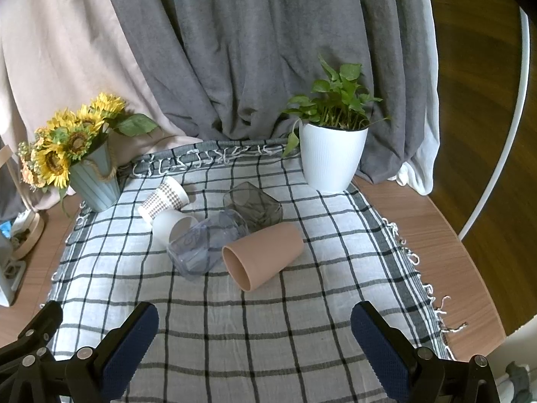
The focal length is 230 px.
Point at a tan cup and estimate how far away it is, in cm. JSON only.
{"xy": [253, 258], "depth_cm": 30.7}
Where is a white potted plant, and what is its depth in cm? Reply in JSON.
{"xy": [334, 119], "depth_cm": 40.8}
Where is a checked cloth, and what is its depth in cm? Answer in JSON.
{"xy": [268, 364], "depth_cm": 27.0}
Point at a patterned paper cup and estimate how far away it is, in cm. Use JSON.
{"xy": [169, 195], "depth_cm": 43.5}
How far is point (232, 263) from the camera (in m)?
0.358
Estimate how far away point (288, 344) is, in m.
0.287
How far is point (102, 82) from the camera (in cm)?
39.1
